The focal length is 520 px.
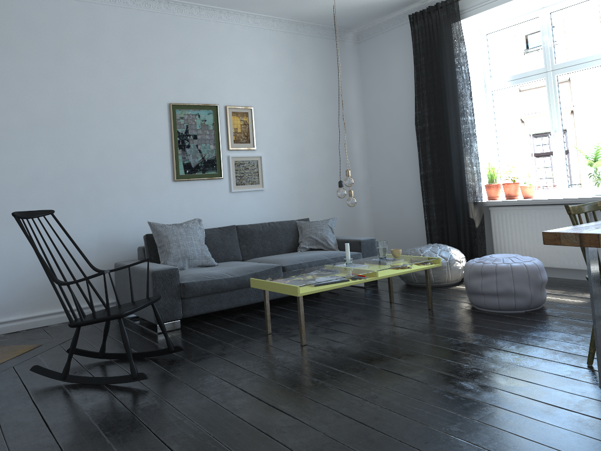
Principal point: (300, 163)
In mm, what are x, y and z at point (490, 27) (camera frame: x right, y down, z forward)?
(2182, -1569, 5940)

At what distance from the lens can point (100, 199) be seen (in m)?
4.89

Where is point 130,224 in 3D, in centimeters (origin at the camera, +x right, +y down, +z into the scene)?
(-165, 59, 503)

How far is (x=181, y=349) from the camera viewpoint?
333 centimetres

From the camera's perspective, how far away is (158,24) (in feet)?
17.7

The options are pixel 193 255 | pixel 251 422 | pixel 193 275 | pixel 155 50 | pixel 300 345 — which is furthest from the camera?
pixel 155 50

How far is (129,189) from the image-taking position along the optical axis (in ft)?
16.6

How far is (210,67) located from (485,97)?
3167 millimetres

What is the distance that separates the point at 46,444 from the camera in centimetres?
219

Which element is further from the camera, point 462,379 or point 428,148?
point 428,148

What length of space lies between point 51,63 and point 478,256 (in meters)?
4.59

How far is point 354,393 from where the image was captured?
8.23 feet

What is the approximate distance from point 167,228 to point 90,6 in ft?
7.50

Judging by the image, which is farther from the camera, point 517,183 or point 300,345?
point 517,183

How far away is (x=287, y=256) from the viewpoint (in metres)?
5.03

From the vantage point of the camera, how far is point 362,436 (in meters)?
2.06

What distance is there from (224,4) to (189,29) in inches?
18.4

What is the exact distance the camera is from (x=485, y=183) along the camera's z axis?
586 centimetres

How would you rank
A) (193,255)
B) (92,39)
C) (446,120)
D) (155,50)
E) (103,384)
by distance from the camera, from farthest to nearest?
(446,120)
(155,50)
(92,39)
(193,255)
(103,384)

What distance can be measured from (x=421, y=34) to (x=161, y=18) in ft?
9.54

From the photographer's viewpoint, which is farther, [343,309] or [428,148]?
[428,148]

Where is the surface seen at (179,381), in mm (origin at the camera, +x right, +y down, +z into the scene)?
(-664, 1201, 2846)

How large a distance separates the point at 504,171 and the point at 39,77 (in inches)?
185
